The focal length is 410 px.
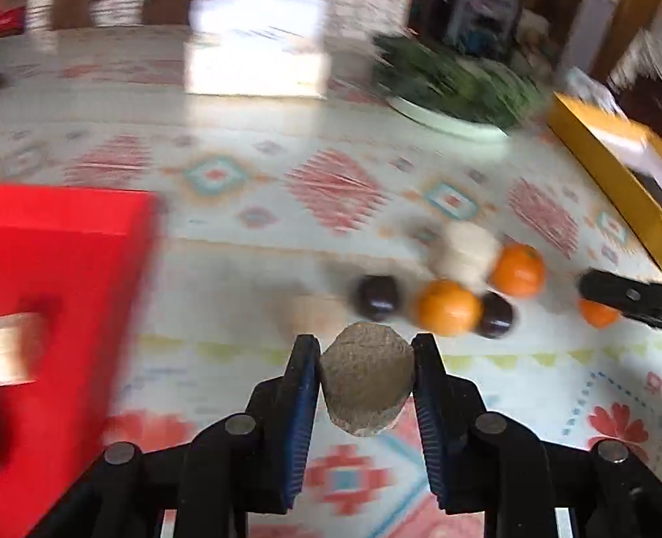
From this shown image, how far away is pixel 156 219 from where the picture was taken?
25.3cm

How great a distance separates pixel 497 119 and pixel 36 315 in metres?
0.429

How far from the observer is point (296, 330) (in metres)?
0.196

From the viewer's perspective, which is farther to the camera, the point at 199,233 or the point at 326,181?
the point at 326,181

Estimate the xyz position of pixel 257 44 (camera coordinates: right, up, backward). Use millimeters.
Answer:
(-78, 221, -357)

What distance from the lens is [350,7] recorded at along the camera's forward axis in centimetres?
78.0

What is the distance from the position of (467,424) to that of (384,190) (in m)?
0.251

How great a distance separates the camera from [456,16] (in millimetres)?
3259

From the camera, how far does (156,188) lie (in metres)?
0.274

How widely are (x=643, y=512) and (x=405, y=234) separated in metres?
0.243

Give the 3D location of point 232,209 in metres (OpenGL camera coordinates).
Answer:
(-0.068, 0.040, -0.271)

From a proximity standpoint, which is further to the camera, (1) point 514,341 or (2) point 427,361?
(1) point 514,341

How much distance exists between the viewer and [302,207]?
0.931 ft

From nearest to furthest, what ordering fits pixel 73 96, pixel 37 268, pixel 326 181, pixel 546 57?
pixel 37 268 → pixel 326 181 → pixel 73 96 → pixel 546 57

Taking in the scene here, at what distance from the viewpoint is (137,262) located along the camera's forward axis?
0.198 meters

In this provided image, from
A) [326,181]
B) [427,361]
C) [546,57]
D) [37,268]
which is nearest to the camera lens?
[427,361]

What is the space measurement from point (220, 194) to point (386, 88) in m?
0.237

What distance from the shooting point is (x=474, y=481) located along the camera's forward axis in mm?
68

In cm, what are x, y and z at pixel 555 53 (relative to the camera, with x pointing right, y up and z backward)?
(182.9, 176.2, -262.0)

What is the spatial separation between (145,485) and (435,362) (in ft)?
0.253

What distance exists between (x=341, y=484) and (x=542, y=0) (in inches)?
162.31

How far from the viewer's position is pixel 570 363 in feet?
0.716
